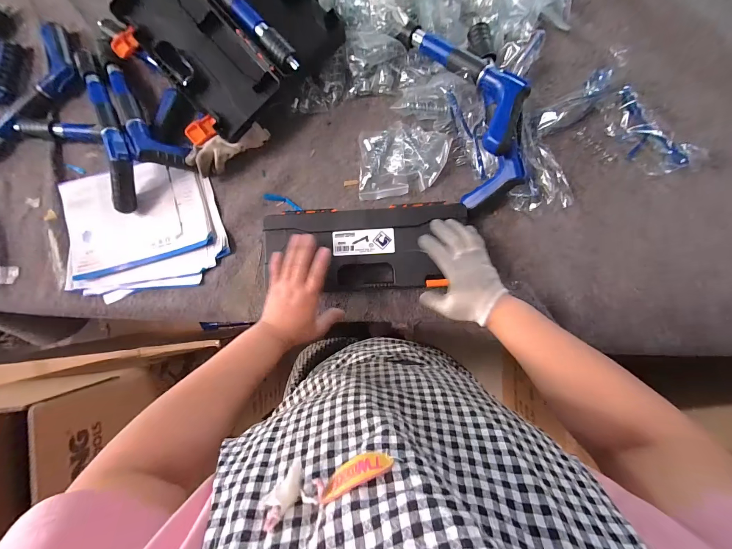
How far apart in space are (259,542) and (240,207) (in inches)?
20.57

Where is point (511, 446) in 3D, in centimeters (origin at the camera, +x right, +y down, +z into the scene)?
(9.9, 11.6, 21.1)

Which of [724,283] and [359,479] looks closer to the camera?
[359,479]

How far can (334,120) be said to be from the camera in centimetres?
58.1

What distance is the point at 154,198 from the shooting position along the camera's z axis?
22.97 inches

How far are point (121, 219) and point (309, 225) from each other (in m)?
0.370

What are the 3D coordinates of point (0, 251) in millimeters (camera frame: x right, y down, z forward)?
(-707, -44, 602)

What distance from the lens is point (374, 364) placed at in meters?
0.315

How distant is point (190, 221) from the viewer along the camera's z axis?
0.583 m

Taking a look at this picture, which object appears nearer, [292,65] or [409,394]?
[409,394]

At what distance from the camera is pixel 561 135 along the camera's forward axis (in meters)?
0.559

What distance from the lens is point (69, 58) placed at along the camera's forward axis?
0.591m

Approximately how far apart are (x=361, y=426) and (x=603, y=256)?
54.7 cm

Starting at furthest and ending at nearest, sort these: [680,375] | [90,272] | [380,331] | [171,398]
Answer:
[380,331]
[680,375]
[90,272]
[171,398]

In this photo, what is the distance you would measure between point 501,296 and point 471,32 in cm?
46.1

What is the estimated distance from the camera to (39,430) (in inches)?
16.41

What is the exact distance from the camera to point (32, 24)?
624 mm

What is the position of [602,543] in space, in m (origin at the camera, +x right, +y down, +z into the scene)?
(0.124, 0.141, 0.163)

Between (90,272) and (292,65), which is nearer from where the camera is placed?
(292,65)

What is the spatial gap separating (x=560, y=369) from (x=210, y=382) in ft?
1.304

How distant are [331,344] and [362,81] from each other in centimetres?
52.5

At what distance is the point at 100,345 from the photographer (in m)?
1.480

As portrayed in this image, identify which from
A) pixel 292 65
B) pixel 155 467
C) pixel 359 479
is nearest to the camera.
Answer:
pixel 359 479
